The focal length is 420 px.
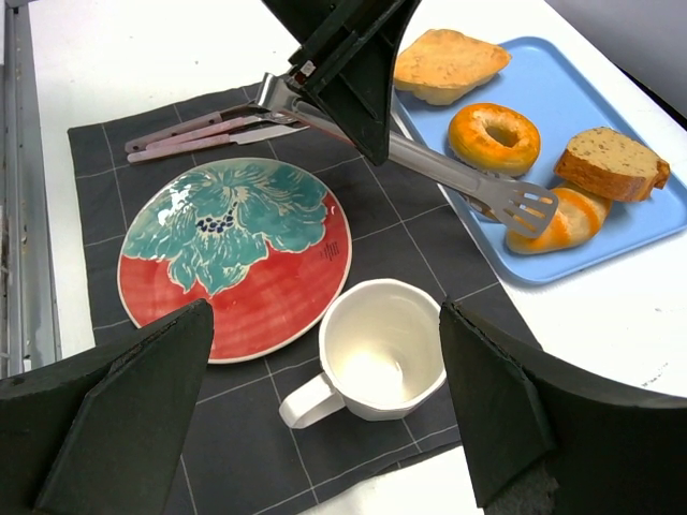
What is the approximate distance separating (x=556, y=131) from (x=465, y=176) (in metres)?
0.210

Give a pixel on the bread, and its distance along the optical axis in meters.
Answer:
(568, 219), 0.389 meters

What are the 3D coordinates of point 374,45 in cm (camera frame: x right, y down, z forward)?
(2.1, -14.8, 28.3)

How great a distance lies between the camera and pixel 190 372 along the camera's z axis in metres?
0.125

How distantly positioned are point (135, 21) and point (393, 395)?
633 millimetres

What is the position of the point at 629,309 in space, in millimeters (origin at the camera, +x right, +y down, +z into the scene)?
(261, 42, 379)

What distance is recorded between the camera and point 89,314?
394 mm

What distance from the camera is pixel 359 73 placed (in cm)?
29.0

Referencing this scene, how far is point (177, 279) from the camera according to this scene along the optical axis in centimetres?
39.6

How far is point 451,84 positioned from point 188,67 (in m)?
0.343

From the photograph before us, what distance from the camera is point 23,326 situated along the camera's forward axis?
39.6 centimetres

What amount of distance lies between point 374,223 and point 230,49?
13.35 inches

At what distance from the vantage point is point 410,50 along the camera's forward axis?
46.0 cm

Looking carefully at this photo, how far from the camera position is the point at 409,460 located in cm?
32.5

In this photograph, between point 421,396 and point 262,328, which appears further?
point 262,328

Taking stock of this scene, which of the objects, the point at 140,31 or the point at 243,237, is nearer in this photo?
the point at 243,237

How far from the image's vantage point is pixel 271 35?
576mm

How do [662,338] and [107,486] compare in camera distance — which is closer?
[107,486]
